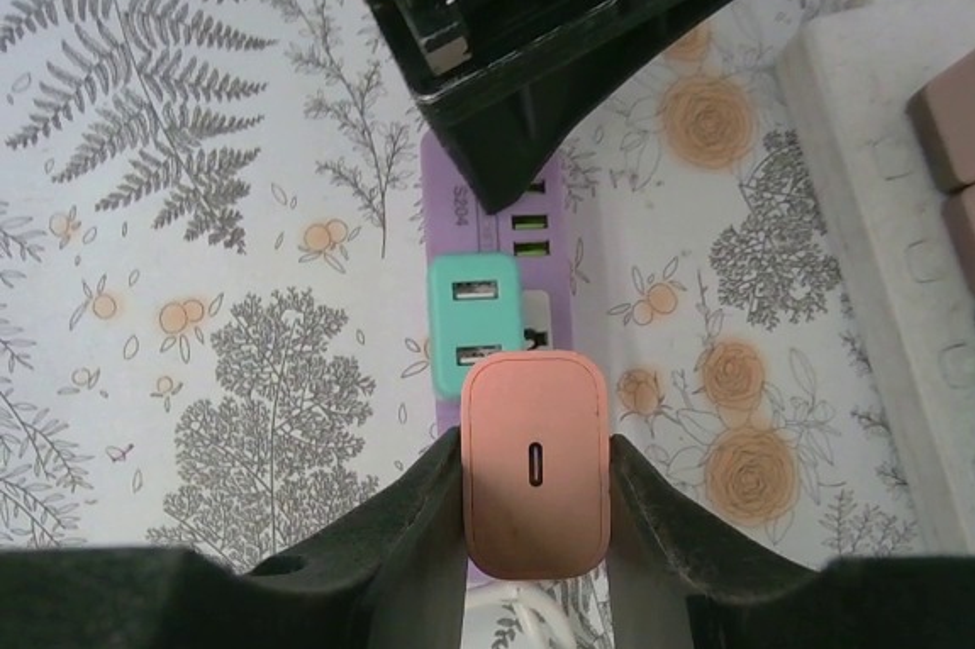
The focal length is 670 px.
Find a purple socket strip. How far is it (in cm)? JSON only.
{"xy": [529, 229], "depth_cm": 23.6}
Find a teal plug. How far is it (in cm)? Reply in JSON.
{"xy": [477, 300], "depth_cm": 18.3}
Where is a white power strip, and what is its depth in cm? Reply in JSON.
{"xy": [853, 68], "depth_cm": 25.5}
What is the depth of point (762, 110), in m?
0.28
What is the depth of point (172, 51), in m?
0.25
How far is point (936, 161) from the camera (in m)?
0.25
